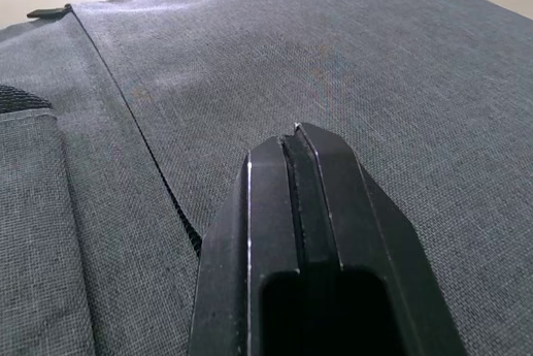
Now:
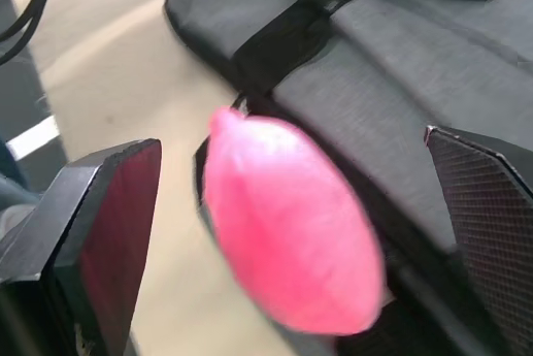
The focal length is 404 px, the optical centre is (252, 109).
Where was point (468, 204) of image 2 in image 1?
on the gripper
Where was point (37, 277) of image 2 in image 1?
on the gripper
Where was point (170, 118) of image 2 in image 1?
out of view
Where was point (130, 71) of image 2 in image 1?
out of view
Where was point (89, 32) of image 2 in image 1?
out of view
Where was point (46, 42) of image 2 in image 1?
out of view
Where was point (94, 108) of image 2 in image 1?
out of view
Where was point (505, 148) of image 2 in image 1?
on the gripper
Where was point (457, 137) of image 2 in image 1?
on the gripper
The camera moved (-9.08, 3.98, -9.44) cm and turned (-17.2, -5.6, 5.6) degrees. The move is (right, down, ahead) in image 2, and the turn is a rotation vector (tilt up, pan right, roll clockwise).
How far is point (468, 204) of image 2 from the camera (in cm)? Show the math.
In image 1: it moves with the camera, so can't triangulate
Estimated depth ≈ 8.2 cm
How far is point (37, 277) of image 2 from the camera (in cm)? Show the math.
In image 1: it moves with the camera, so can't triangulate
Estimated depth ≈ 5.4 cm
